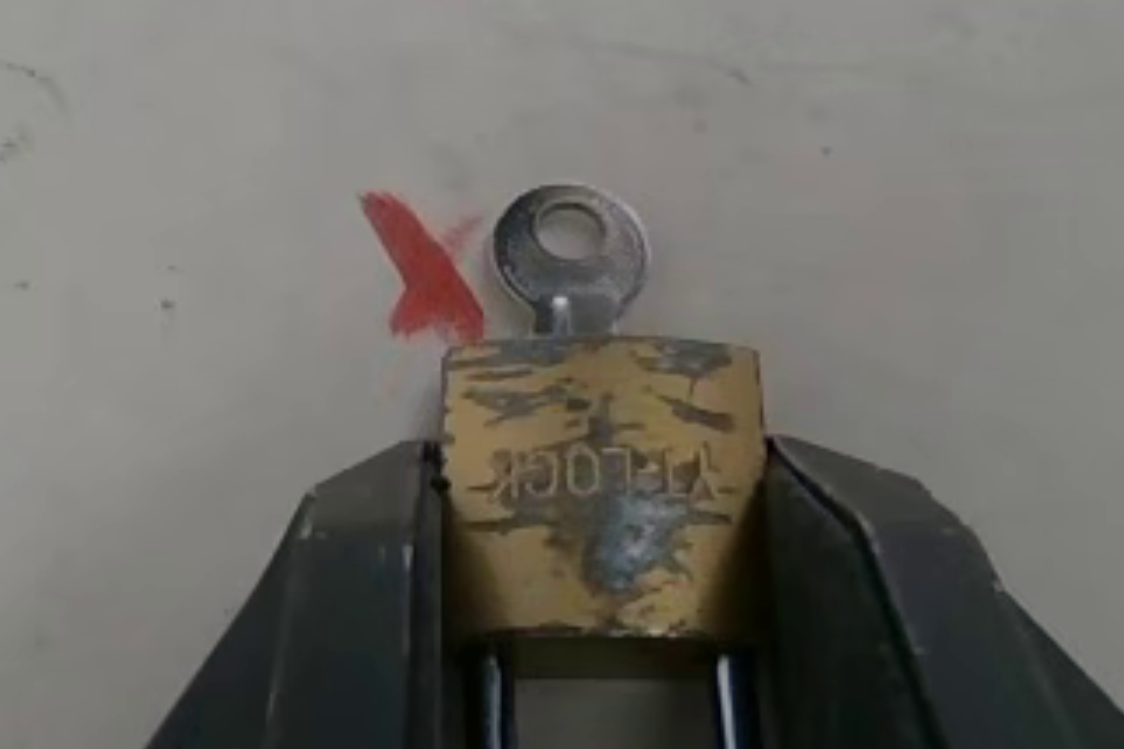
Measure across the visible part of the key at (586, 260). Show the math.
True size ≈ 1.2 cm
Edge pixels: (495, 260), (646, 260)
Apparent size = 646 - 495 = 151 px
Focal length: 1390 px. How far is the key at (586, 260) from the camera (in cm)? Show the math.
Distance = focal length × true size / apparent size = 1390 × 1.2 / 151 = 11.0 cm
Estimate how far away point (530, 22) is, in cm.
13.1
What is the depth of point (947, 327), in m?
0.119
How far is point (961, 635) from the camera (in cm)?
7.0
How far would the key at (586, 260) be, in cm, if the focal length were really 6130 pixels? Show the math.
Distance = focal length × true size / apparent size = 6130 × 1.2 / 151 = 48.7 cm
